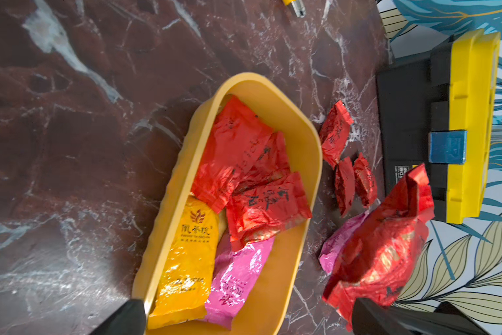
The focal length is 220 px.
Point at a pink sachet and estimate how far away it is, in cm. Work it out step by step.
Position in the image: (330, 245)
Opposite edges: (322, 267), (354, 216)
Size in the image = √((354 - 322)² + (267 - 216)²) = 60 px
Actual size ≈ 11.2 cm
Depth = focal length · actual size / size in the image = 220 · 11.2 / 60 = 41.1 cm
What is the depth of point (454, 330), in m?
0.139
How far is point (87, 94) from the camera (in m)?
0.170
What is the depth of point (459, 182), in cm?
45.9
